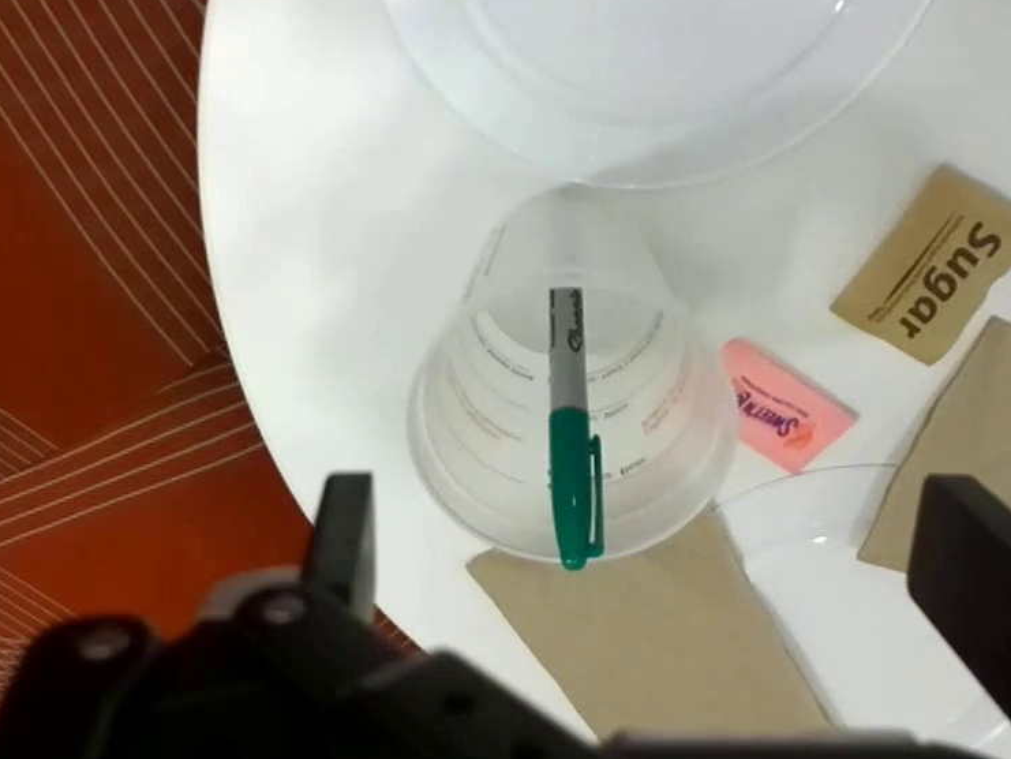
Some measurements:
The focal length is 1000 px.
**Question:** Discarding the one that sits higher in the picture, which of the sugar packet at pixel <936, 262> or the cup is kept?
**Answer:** The cup

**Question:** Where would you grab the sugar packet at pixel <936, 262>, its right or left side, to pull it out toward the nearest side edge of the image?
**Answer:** Right

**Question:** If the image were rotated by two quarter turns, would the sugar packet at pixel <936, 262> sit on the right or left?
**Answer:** Left

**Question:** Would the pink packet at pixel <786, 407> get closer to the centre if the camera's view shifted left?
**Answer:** No

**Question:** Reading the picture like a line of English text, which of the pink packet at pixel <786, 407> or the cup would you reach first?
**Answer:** The cup

